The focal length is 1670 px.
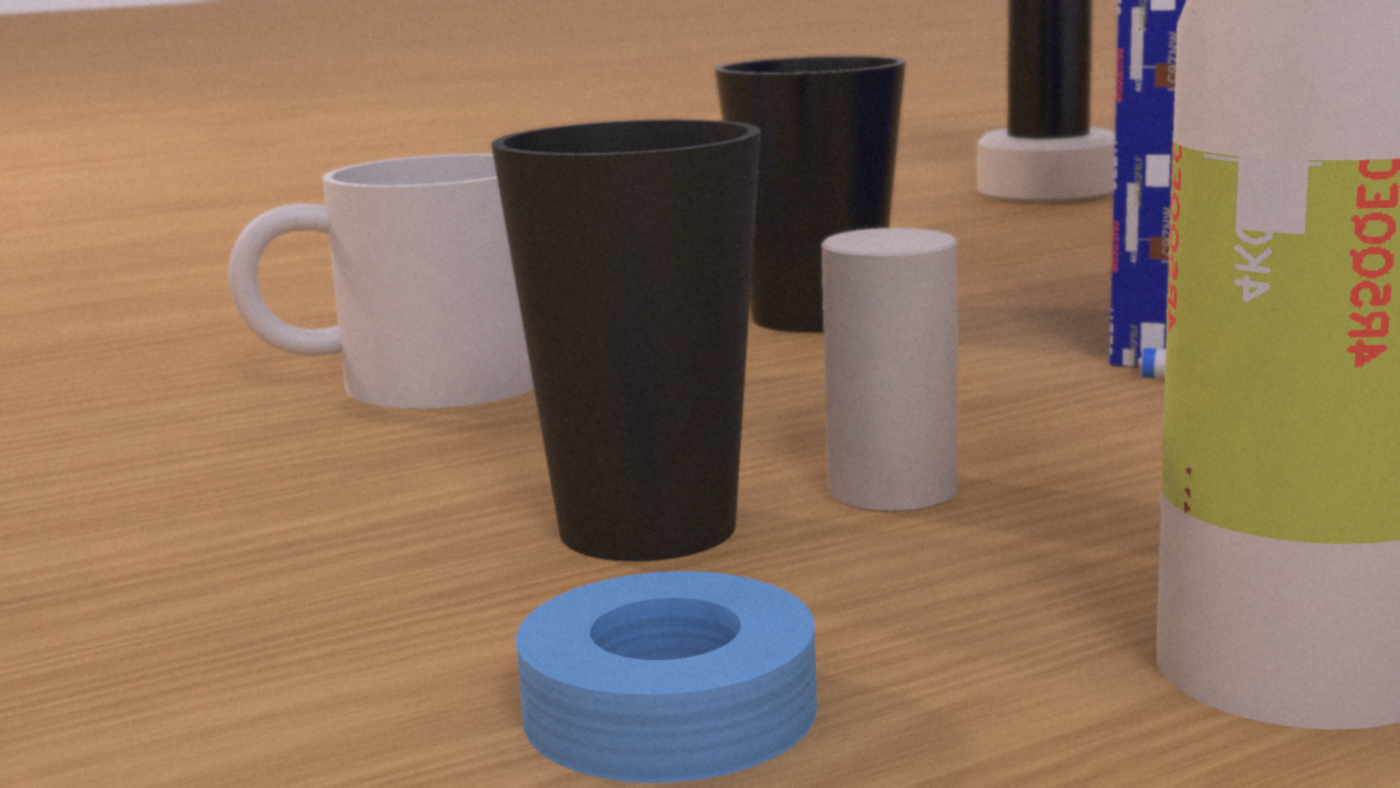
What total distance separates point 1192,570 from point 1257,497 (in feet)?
0.081

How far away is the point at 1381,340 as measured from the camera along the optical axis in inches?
12.39

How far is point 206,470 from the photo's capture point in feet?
1.754

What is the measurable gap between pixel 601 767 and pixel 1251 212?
6.51 inches

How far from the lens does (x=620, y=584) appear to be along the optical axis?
37.7 cm

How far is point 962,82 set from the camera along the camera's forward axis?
5.273ft

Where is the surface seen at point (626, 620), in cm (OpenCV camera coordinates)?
(-1.6, 5.0, 36.7)

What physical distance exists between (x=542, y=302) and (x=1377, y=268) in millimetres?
202

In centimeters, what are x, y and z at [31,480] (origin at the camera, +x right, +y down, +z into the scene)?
(-21.3, 2.8, 53.2)

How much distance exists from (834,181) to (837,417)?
201mm

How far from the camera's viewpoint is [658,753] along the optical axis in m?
0.327

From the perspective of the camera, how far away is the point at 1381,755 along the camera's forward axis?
32.6 cm

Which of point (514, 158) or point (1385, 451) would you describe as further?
point (514, 158)

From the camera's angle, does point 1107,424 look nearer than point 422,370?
Yes

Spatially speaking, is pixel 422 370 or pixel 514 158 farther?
pixel 422 370

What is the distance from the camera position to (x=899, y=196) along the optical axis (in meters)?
0.986

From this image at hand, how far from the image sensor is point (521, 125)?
142.2 centimetres
